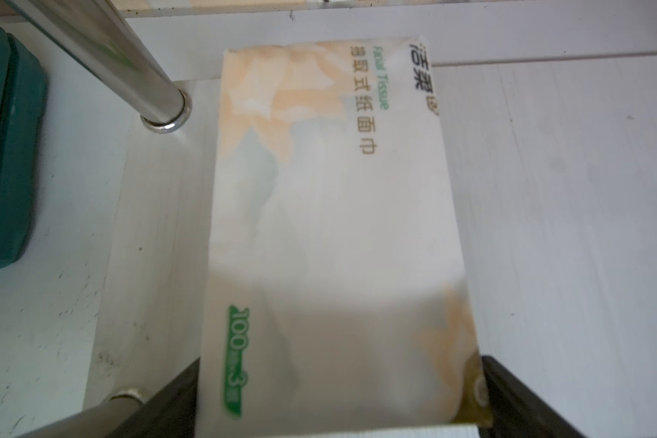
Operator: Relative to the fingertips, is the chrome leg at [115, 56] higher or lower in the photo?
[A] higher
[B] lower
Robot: A
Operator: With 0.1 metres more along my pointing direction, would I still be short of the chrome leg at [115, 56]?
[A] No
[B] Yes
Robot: A
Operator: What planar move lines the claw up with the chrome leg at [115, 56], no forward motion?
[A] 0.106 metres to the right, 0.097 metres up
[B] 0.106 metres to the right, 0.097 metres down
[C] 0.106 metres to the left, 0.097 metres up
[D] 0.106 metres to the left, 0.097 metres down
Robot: C
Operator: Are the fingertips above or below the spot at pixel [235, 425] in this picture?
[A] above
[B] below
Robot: A
